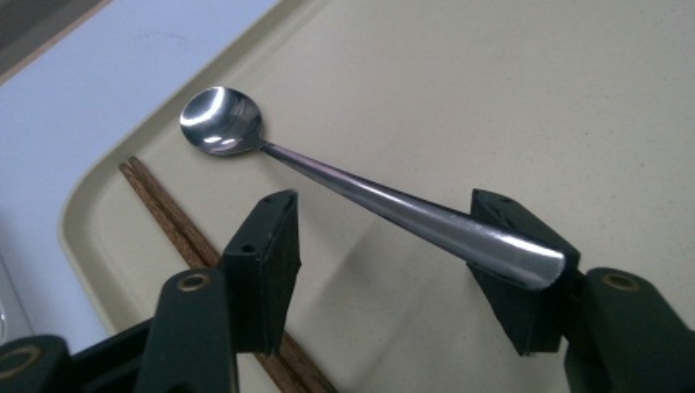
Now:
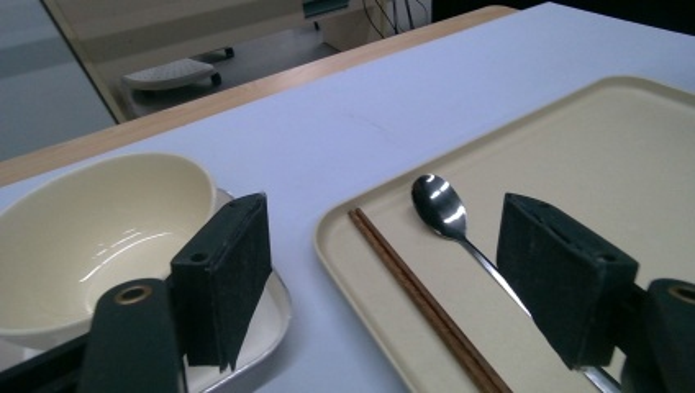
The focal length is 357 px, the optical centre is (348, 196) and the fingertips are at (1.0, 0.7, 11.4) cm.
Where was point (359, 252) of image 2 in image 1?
[135, 217]
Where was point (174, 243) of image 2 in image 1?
out of view
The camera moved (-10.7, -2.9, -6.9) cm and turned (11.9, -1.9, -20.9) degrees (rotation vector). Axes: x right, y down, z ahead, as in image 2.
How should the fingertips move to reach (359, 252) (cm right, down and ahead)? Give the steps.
In image 1: (135, 217)
Lens distortion: small
With the camera's turn undone = (135, 217) rotated by (-11.9, 1.9, 20.9) degrees = (141, 214)
Disparity in x = 141 - 359 = -218 px
Pixels from centre = 141 - 348 = -207 px
Depth = (focal length × move right - pixels from centre × move ahead) / disparity = (357 × (-10.7) - (-207) × (-6.9)) / (-218) = (-3819.9 - 1428.3) / (-218) = -5248.2 / (-218) = 24.1 cm
Right of the camera = (x - centre x) × depth / focal length = (359 - 348) × 24.1 / 357 = 0.7 cm
Down from the camera = (y - centre y) × depth / focal length = (252 - 196) × 24.1 / 357 = 3.8 cm
From the fingertips = (right, down, depth) - fingertips = (0.7, 3.8, 24.1) - (1.0, 0.7, 11.4) = (-0.3, 3.1, 12.7) cm
Between the fingers? no
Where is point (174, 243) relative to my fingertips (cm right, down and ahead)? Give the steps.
In image 1: out of view, so can't triangulate
Depth ≈ 23.8 cm
Right of the camera = (x - centre x) × depth / focal length = (174 - 348) × 23.8 / 357 = -11.6 cm
Down from the camera = (y - centre y) × depth / focal length = (243 - 196) × 23.8 / 357 = 3.1 cm
From the fingertips = (right, down, depth) - fingertips = (-11.6, 3.1, 23.8) - (1.0, 0.7, 11.4) = (-12.6, 2.4, 12.4) cm
Between the fingers? no
